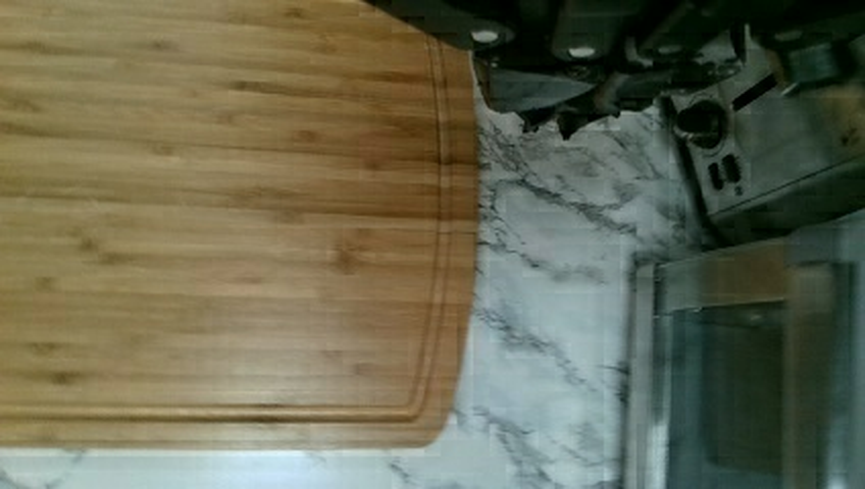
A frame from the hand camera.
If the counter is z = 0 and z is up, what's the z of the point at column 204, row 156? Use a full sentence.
The point at column 204, row 156 is 0.019 m above the counter.
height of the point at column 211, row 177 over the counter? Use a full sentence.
The point at column 211, row 177 is 0.019 m above the counter.
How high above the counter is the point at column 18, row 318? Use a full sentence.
Relative to the counter, the height of the point at column 18, row 318 is 0.018 m.
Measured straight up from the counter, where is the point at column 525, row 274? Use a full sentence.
Relative to the counter, the height of the point at column 525, row 274 is 0.000 m.
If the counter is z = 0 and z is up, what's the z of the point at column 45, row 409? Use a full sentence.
The point at column 45, row 409 is 0.017 m above the counter.
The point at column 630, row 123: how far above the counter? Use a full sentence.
The point at column 630, row 123 is 0.000 m above the counter.
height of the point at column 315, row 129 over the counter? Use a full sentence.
Measured up from the counter, the point at column 315, row 129 is at 0.019 m.
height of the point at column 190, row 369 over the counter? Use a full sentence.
Relative to the counter, the height of the point at column 190, row 369 is 0.019 m.
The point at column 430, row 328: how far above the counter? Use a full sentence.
Relative to the counter, the height of the point at column 430, row 328 is 0.018 m.
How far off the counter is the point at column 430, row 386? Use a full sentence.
The point at column 430, row 386 is 0.020 m above the counter.
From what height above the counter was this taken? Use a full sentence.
The camera is 0.391 m above the counter.
